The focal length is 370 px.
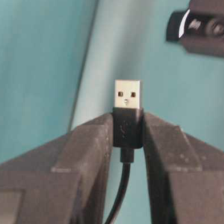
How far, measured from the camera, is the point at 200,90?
0.51 metres

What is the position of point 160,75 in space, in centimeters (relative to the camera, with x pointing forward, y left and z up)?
(50.9, -6.6, 5.1)

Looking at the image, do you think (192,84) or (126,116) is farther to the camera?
(192,84)

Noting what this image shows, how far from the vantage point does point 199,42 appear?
0.774ft

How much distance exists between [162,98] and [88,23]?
147mm

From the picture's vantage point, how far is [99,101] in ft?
1.66

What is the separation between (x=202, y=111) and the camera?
514mm

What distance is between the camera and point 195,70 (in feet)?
1.67

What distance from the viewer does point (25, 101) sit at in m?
0.43

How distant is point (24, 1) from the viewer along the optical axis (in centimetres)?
37.6

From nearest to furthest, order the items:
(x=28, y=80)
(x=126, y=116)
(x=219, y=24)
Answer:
(x=126, y=116) → (x=219, y=24) → (x=28, y=80)

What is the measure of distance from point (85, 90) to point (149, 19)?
127mm

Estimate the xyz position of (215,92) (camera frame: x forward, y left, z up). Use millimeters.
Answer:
(512, -143, 27)

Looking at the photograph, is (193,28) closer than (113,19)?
Yes

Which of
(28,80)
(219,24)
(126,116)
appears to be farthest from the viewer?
(28,80)

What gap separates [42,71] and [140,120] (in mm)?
314

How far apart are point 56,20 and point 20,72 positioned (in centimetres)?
8.2

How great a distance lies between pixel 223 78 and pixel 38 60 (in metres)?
0.25

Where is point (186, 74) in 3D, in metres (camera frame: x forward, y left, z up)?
(0.510, -0.103, 0.052)

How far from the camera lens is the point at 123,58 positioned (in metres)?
0.50

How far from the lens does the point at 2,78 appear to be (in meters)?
0.38

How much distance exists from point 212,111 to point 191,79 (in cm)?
5.3
